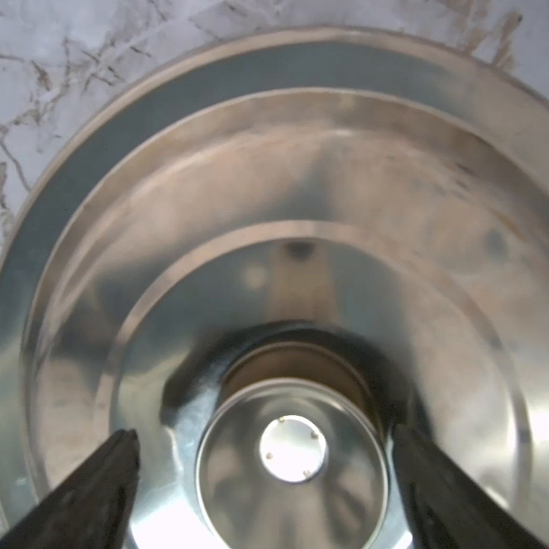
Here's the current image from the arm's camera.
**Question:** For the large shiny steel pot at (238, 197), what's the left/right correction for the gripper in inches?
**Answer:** 0.4 in left.

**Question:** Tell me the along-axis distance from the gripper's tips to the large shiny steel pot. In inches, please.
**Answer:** 1.6 in.

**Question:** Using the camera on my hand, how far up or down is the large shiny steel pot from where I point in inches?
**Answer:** 2.3 in up.

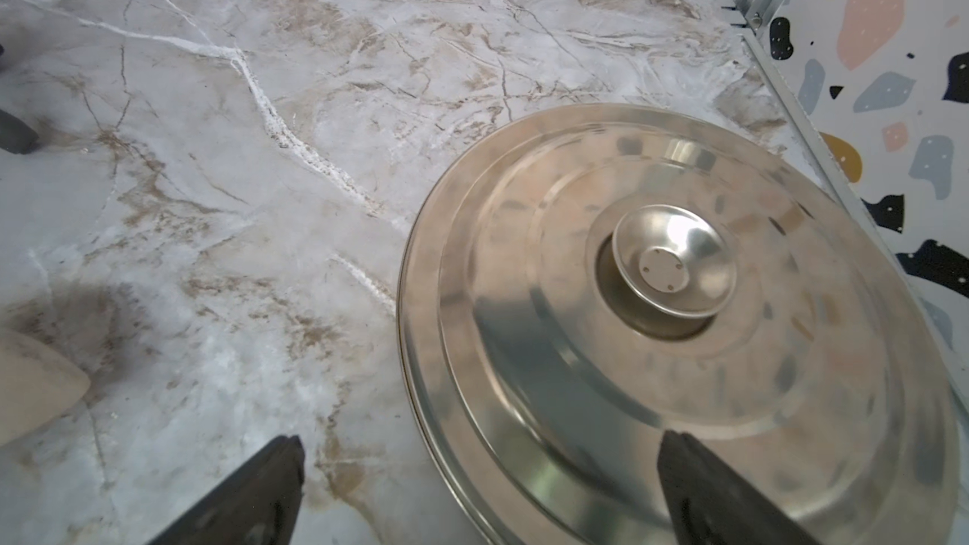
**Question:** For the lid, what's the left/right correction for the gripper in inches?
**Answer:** 2.7 in right.

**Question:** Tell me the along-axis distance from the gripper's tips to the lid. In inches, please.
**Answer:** 3.2 in.

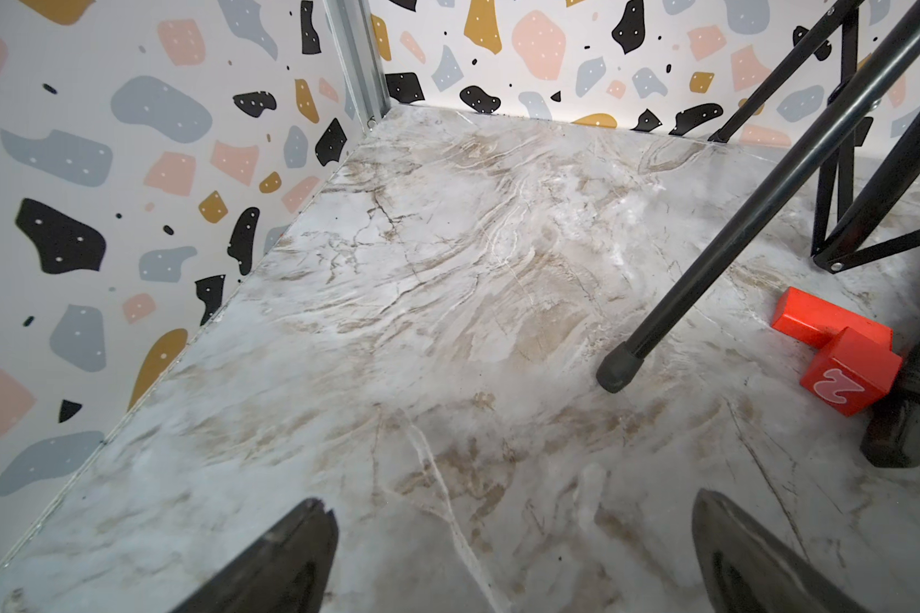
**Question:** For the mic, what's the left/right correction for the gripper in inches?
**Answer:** 7.5 in right.

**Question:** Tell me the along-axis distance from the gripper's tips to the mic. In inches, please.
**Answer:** 3.0 in.

